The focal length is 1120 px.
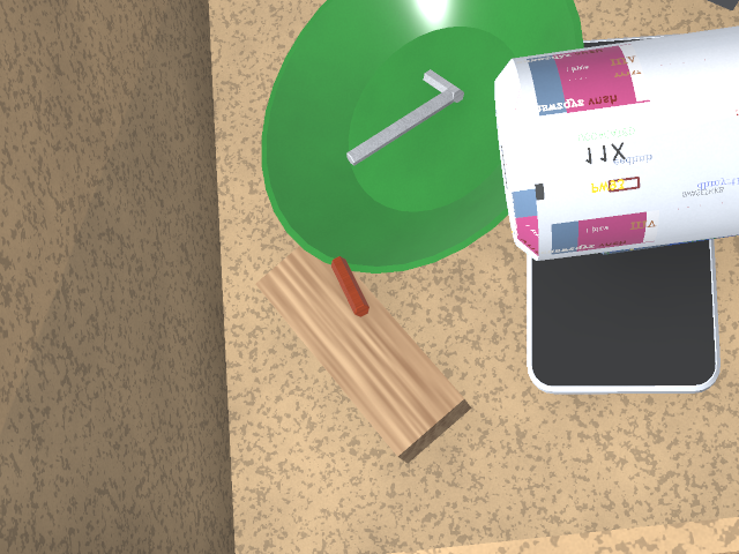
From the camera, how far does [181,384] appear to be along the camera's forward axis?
43.9 cm

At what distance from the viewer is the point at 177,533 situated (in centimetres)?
41.2

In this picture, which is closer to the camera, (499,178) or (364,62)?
(499,178)

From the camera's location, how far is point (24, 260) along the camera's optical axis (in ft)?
1.08

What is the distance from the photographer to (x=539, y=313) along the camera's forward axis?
464 mm

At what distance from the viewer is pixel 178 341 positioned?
0.44 metres

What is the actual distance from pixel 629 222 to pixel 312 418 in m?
0.19

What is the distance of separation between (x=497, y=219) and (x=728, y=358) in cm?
11.3

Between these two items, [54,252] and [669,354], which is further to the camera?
[669,354]

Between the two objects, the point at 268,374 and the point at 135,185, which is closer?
the point at 135,185

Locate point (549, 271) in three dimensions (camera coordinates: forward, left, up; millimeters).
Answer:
(468, -75, 2)

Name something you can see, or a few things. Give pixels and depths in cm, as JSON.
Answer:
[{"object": "hex key", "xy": [410, 120], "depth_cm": 46.7}, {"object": "block", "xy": [365, 354], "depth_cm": 46.1}, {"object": "plate", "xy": [373, 88], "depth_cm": 50.7}]

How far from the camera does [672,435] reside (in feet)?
1.46

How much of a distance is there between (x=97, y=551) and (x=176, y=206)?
163mm

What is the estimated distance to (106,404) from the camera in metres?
0.37

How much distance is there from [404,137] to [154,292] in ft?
0.44

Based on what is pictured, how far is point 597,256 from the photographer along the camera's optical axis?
46.5cm

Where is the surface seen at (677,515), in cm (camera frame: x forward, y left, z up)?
(43.7, -12.1, -9.3)
